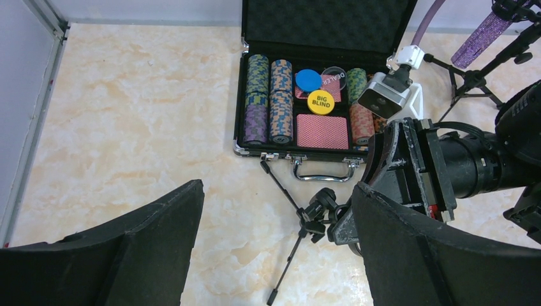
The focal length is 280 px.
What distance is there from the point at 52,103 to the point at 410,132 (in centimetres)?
56.0

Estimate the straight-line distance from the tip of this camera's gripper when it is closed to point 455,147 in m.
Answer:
0.187

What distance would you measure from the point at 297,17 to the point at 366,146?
0.862 ft

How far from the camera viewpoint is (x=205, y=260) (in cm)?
40.2

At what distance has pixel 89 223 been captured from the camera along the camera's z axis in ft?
1.326

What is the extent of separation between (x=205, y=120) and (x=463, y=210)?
0.481m

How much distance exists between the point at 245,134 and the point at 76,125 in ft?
0.953

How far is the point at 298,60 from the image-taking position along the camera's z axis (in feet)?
1.736

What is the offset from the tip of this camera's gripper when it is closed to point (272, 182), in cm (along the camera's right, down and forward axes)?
(-0.5, 2.9, 31.1)

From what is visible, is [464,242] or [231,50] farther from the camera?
[231,50]

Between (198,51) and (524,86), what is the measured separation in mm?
721

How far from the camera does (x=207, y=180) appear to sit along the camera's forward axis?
0.450 meters

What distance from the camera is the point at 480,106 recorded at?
576 millimetres

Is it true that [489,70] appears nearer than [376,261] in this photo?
No

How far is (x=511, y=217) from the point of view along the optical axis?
25.6 centimetres

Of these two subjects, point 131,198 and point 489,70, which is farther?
point 489,70

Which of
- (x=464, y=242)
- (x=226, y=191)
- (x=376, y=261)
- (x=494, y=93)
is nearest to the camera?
(x=464, y=242)

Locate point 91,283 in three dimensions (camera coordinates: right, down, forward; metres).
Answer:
(-0.042, 0.030, 0.062)

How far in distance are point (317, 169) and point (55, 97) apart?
47.5cm

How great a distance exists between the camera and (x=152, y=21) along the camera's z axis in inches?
22.68

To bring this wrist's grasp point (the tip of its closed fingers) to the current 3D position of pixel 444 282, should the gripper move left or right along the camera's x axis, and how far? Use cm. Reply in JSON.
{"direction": "right", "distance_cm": 4.1}

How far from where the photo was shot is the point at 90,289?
62 millimetres

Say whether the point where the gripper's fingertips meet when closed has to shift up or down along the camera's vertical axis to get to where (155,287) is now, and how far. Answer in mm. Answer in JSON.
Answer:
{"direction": "down", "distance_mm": 27}

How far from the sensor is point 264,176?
1.519ft

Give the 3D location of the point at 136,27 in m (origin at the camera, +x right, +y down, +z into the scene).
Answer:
(-0.284, -0.257, 0.560)

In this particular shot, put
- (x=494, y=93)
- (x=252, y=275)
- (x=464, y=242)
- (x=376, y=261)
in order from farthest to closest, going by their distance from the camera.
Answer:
(x=494, y=93), (x=252, y=275), (x=376, y=261), (x=464, y=242)

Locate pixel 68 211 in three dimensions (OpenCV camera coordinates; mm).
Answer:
(-308, 88, 407)
